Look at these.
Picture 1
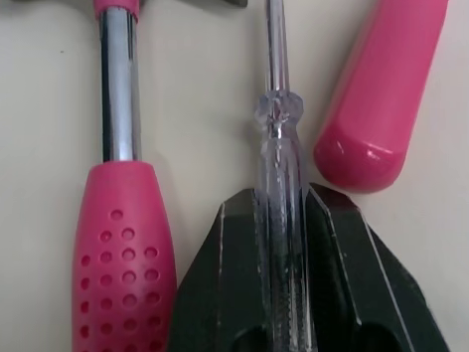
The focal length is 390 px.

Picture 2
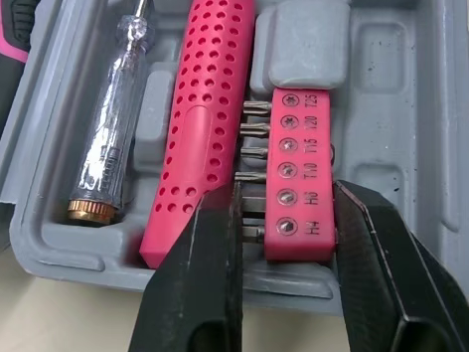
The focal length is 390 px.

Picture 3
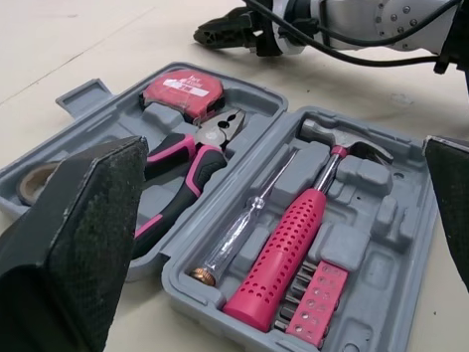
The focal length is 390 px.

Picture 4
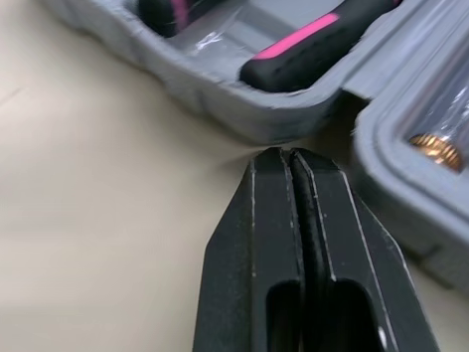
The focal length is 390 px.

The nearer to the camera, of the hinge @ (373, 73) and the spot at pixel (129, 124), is the hinge @ (373, 73).
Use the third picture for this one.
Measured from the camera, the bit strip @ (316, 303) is 18.2 centimetres away.
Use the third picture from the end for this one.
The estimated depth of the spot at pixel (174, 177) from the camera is 10.5 centimetres.
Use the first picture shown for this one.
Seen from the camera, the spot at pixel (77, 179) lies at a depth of 10.1 centimetres.
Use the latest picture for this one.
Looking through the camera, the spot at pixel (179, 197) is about 9.6 centimetres away.
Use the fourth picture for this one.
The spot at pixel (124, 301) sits 8.3 centimetres from the camera.
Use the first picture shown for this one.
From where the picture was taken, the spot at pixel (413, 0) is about 9.5 centimetres away.
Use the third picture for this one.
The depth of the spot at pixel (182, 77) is 33.8 centimetres.
